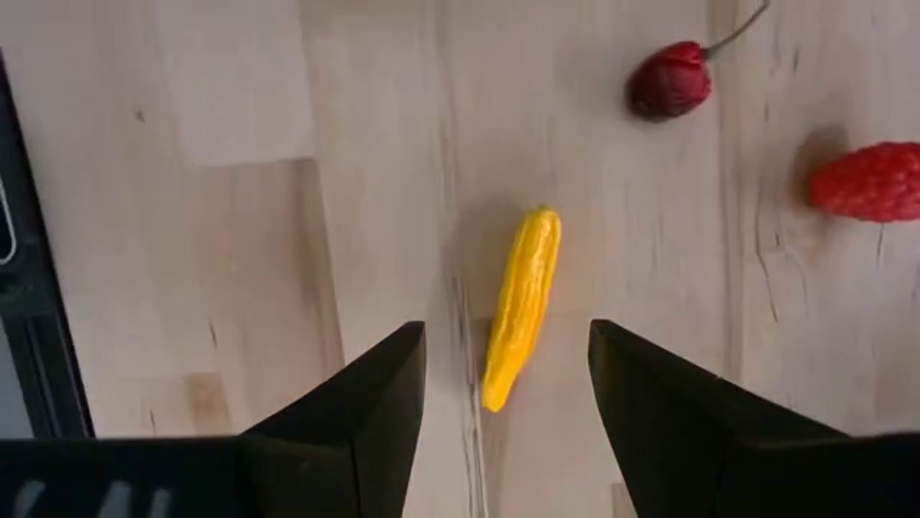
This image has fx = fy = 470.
> What's the left-right separation from the fingertips to the red berry at (866, 183)?
right: 10.0 centimetres
> How far forward along the gripper's axis does the red berry at (866, 183) sit relative to the gripper's fingertips?
~3.2 centimetres
> How far does the TCP still need to travel forward to reach the level of the dark cherry at (669, 81)?
~3.8 centimetres
> Could you work out how far sideways the hand needs to shift to line up with the dark cherry at (669, 81)?
right: 4.3 centimetres
